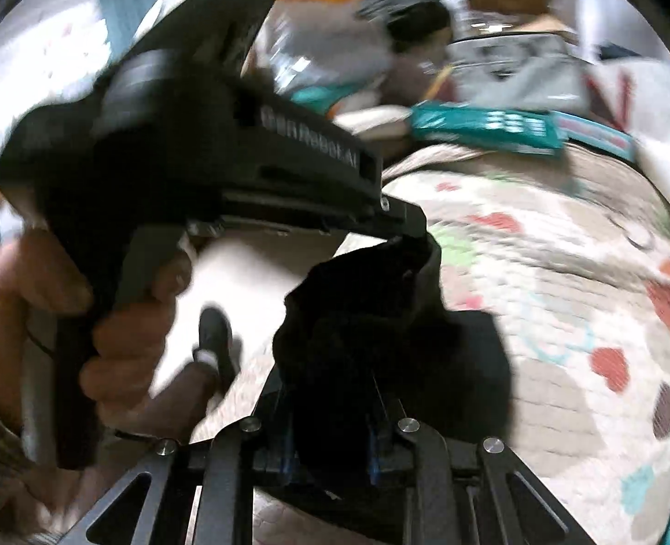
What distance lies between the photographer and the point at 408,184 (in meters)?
0.491

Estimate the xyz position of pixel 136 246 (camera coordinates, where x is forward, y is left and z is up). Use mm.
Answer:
(68, 58, 9)

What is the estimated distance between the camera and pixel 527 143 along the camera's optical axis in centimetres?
41.4

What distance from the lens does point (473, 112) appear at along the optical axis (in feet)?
1.625

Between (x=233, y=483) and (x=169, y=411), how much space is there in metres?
0.418

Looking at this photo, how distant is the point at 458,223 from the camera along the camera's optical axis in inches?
14.41

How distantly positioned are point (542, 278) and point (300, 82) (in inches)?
25.47

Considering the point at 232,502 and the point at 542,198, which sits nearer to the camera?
the point at 232,502

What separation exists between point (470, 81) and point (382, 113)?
0.368 meters

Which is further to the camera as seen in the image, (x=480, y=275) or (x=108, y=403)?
(x=480, y=275)

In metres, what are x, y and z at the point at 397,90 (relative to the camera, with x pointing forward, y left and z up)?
(0.712, -0.190, 0.554)

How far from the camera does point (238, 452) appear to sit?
0.062 metres

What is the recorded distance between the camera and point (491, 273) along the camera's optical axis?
0.299 meters

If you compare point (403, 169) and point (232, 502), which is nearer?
point (232, 502)

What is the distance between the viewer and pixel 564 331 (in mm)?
225

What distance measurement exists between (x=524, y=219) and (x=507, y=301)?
17.7 cm

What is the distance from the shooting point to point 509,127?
427mm
